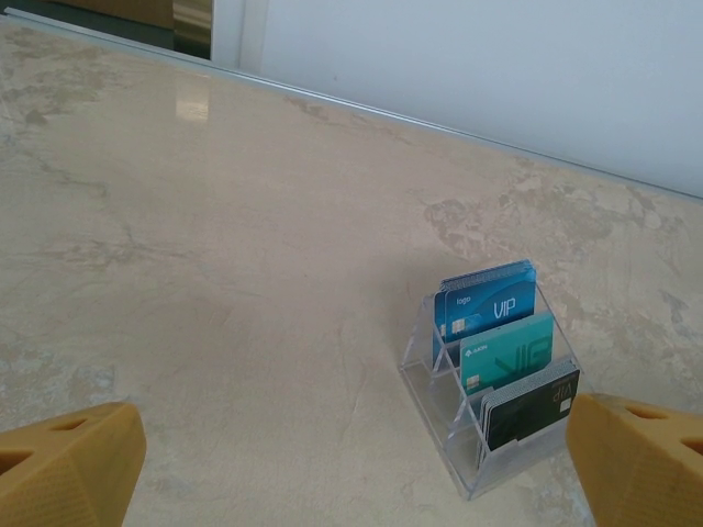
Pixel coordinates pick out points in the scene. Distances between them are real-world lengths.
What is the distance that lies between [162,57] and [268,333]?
1.158ft

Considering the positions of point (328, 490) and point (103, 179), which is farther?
point (103, 179)

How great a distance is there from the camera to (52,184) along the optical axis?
1.079 ft

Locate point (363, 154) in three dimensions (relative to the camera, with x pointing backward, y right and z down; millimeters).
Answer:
(-459, 17, -114)

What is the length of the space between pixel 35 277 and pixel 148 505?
0.548 feet

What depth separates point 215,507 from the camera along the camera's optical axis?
0.763 feet

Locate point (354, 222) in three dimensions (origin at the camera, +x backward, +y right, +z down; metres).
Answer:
(-0.394, 0.007, -0.035)

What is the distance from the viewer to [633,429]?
0.073 m

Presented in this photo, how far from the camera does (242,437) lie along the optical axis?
0.258 m

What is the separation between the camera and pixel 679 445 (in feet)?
0.221

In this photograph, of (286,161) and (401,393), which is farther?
(286,161)

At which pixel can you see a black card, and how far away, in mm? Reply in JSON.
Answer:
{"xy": [533, 407], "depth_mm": 276}

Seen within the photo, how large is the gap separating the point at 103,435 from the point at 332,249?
0.291 meters

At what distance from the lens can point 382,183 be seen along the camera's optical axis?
1.437ft

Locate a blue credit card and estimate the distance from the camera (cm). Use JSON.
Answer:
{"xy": [483, 302], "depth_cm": 29.2}

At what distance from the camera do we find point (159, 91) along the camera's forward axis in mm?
431

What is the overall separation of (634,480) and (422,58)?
1.878ft

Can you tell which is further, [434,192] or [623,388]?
[434,192]

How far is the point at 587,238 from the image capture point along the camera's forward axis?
1.572 ft
